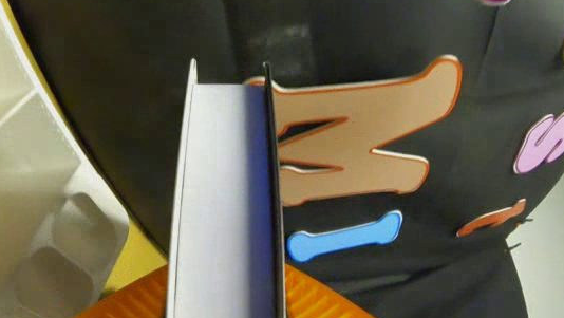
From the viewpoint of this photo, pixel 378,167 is 0.509 m away.
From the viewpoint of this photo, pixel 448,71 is 0.376 m away.
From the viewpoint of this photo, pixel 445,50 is 0.355 m away.
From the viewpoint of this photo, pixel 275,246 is 0.110 m away.
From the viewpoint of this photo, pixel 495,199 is 0.681 m away.
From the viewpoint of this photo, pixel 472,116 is 0.452 m away.
